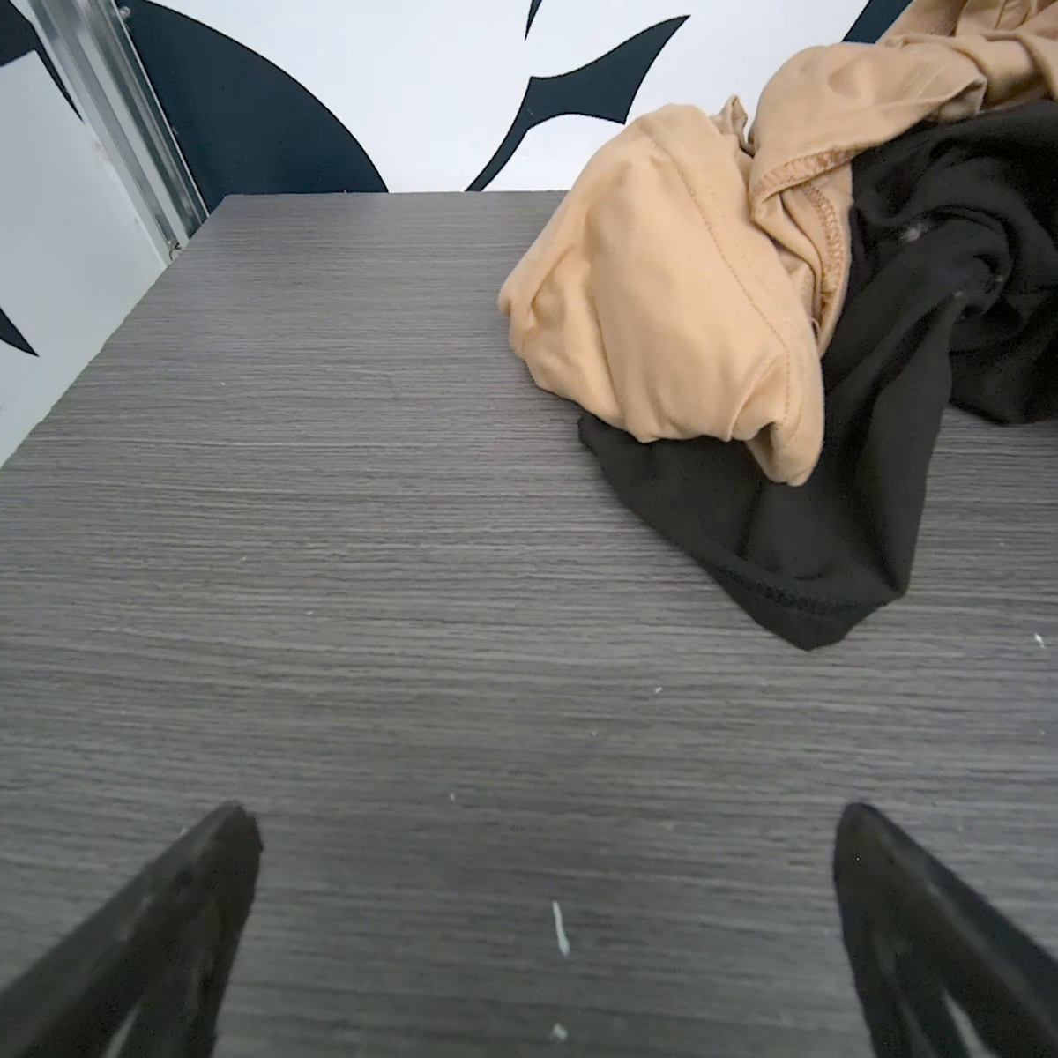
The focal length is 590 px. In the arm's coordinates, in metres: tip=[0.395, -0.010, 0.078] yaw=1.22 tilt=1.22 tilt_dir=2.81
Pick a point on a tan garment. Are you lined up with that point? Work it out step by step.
Tan garment: at (670, 299)
Going straight down, the gripper lands at: (542, 935)
Offset right in the picture ≈ 0.049 m
Offset up in the picture ≈ 0.160 m
Picture right, in the arm's axes = (cos(yaw), sin(yaw)) = (cos(1.22), sin(1.22)) = (0.344, 0.939)
Picture up, in the arm's axes = (-sin(yaw), cos(yaw)) = (-0.939, 0.344)
Move = offset right × picture right + offset up × picture up = 0.049 × (0.344, 0.939) + 0.160 × (-0.939, 0.344) = (-0.133, 0.101) m
Goal = tip + move = (0.395, -0.010) + (-0.133, 0.101) = (0.262, 0.091) m
Distance to move = √((-0.133)² + 0.101²) = 0.167 m
Lined up (within 0.02 m)? 0.167 ≥ 0.02, so no
